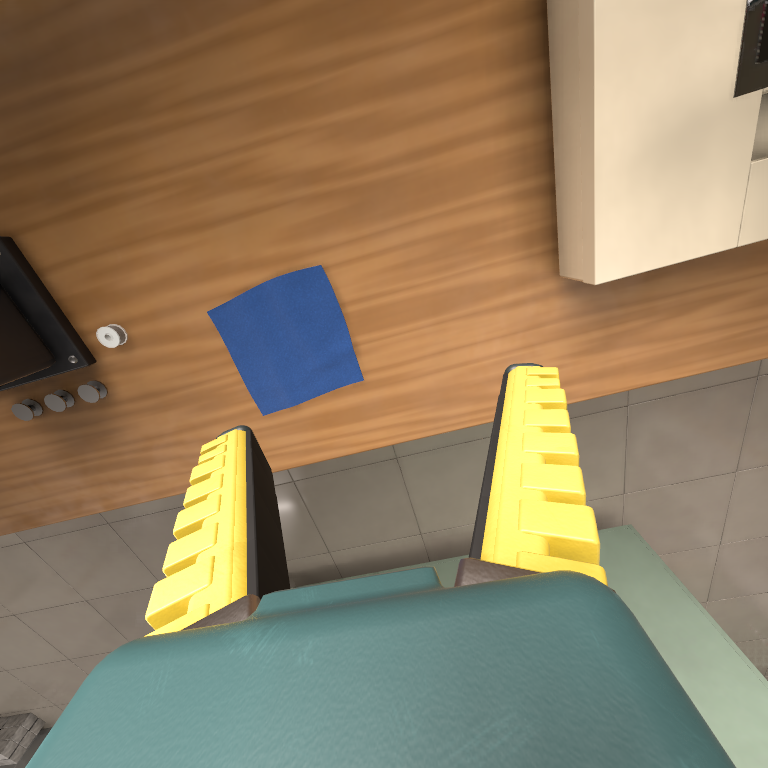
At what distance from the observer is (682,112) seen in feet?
0.635

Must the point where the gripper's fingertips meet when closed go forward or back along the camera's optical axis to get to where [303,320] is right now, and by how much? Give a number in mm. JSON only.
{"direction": "forward", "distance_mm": 164}

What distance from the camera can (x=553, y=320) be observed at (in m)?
0.306

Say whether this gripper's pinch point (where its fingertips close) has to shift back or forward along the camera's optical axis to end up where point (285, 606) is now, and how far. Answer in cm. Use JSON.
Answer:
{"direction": "back", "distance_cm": 8.7}

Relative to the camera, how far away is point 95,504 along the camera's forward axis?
401 millimetres

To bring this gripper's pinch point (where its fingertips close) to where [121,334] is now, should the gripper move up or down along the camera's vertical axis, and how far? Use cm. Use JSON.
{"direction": "up", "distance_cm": 6.5}

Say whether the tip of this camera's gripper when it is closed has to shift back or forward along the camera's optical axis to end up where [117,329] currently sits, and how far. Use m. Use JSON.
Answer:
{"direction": "forward", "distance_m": 0.164}

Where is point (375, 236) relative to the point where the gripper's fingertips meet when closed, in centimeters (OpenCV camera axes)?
(-0.5, -14.5, 13.6)

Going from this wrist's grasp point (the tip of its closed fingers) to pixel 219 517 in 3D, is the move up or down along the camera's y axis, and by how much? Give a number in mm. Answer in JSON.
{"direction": "down", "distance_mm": 19}

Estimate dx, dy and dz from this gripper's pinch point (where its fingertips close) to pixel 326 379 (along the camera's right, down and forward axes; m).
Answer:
(-0.058, -0.022, 0.190)

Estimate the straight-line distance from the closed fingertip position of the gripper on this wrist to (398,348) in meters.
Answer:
0.186

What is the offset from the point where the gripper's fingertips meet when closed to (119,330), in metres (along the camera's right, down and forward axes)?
(-0.251, -0.069, 0.165)

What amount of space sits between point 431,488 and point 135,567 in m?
1.518

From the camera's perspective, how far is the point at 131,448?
36.6cm

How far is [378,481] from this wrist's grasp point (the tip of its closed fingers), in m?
1.279

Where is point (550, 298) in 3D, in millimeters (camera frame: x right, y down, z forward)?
(156, -80, 298)

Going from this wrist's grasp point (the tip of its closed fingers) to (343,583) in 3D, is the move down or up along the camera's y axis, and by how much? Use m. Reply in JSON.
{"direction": "down", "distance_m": 0.016}

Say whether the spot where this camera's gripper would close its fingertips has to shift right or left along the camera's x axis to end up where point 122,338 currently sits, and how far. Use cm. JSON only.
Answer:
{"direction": "left", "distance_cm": 25.0}
